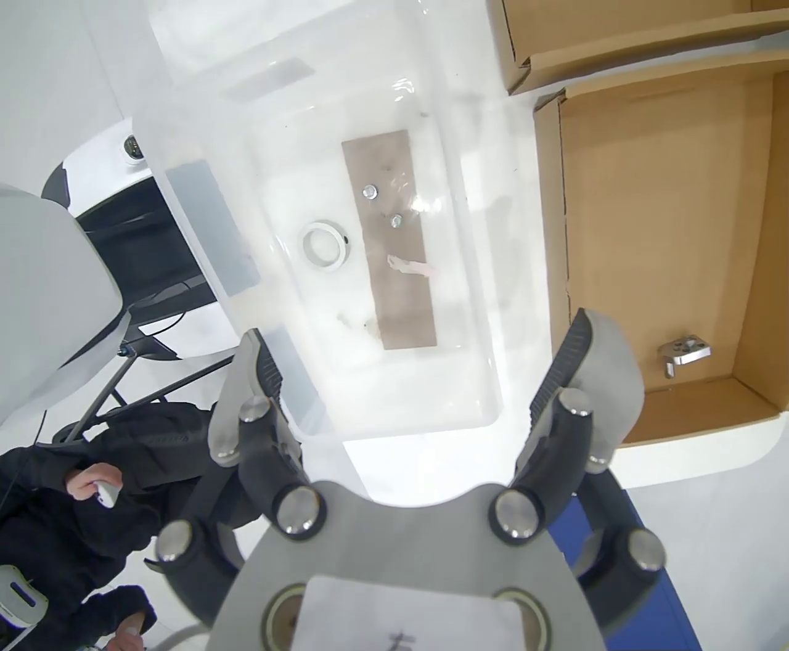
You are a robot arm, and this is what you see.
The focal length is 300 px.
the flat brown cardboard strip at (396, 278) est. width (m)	0.059
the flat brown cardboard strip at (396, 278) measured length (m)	0.214
